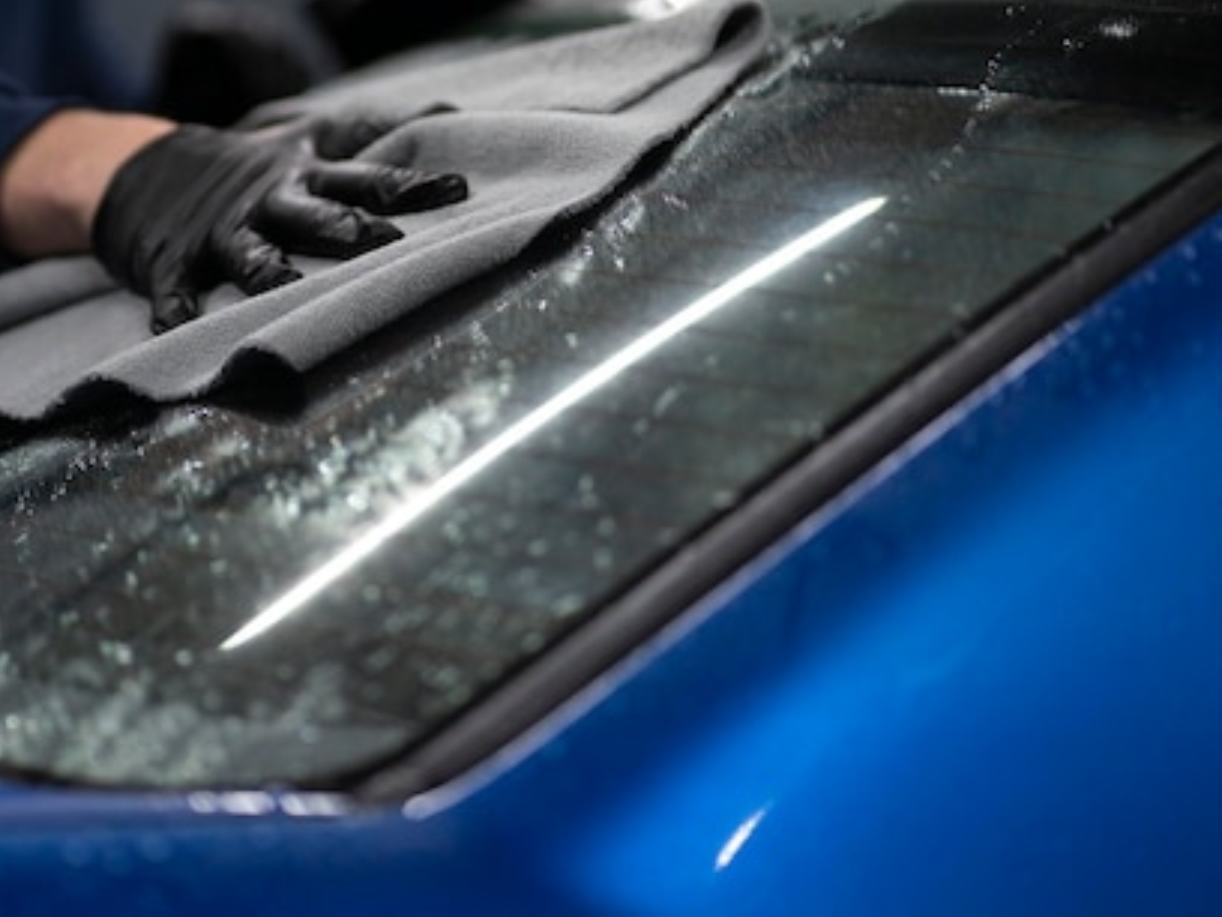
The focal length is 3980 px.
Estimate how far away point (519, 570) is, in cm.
151.3
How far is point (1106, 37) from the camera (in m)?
1.766
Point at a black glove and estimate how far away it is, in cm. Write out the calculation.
Location: (250, 208)
Opposite edges: (94, 241), (462, 178)
Size in the image = √((462 − 94)² + (241 − 178)²) = 373 px
Real size ≈ 17.9 cm
Distance from the camera = focal length × real size / size in the image = 3980 × 17.9 / 373 = 191.0 cm
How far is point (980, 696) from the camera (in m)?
1.486
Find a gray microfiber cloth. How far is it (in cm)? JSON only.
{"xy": [106, 334], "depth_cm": 192.8}
